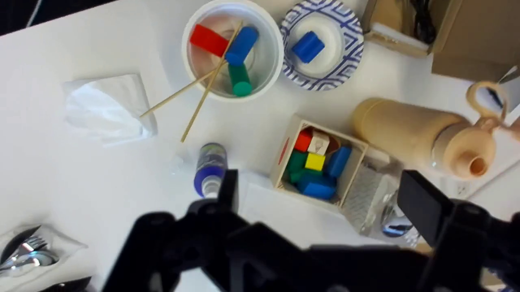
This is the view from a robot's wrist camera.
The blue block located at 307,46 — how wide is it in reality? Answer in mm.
45 mm

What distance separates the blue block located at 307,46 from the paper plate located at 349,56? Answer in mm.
80 mm

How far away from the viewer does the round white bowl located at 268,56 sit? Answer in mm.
490 mm

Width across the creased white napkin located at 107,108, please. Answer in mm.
132 mm

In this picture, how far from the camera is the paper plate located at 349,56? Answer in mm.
520 mm

